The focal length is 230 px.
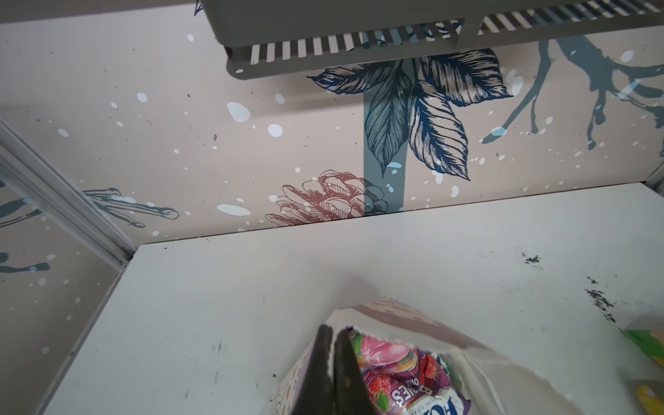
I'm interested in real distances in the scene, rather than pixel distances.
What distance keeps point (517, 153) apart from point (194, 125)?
1.967ft

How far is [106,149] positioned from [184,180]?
118 mm

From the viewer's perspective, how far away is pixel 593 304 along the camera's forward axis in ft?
1.164

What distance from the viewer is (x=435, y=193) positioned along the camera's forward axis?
20.14 inches

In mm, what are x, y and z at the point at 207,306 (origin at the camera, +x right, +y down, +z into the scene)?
(-215, 169, 408)

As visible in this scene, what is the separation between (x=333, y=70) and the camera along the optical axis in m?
0.345

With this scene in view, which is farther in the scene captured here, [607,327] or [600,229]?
[600,229]

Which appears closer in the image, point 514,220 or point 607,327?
point 607,327

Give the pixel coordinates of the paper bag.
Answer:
(395, 314)

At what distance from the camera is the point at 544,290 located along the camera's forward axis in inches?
14.76

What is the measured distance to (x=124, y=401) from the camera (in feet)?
1.064

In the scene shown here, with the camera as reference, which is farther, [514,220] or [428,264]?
[514,220]

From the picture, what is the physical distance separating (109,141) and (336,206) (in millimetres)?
410

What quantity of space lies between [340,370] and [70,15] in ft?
1.494

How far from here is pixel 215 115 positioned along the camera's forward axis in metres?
0.371

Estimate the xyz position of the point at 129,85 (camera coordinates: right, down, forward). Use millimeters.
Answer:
(-286, -157, 331)

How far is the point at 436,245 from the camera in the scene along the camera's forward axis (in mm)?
448

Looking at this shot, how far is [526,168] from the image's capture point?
0.489 meters
